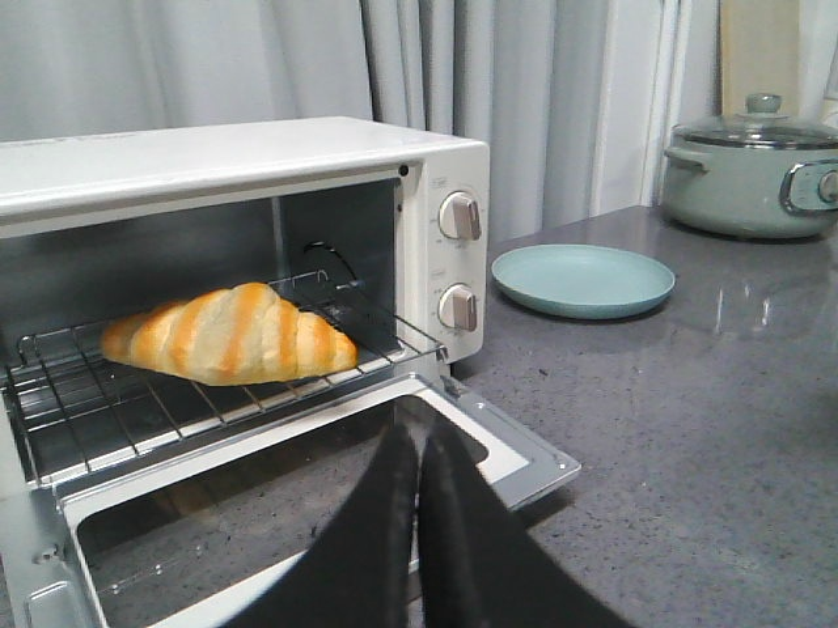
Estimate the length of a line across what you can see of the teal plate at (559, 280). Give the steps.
Actual size ≈ 18.8 cm
Opposite edges: (498, 281), (674, 281)
Size in the image = 674 - 498 = 176 px
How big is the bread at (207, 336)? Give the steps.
Actual size ≈ 14.8 cm
Opposite edges: (101, 347), (330, 325)
Size in the image = √((330 - 101)² + (347 - 325)²) = 230 px
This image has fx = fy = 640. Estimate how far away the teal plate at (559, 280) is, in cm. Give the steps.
Depth = focal length · actual size / size in the image = 640 · 18.8 / 176 = 68.4 cm
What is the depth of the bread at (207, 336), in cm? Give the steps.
Depth = focal length · actual size / size in the image = 640 · 14.8 / 230 = 41.2 cm
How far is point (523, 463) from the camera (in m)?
0.390
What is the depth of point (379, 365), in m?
0.488
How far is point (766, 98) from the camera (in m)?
0.941
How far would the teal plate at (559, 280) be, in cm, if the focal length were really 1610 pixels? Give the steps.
Depth = focal length · actual size / size in the image = 1610 · 18.8 / 176 = 172.0 cm
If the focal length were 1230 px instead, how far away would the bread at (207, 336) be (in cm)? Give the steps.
Depth = focal length · actual size / size in the image = 1230 · 14.8 / 230 = 79.1 cm
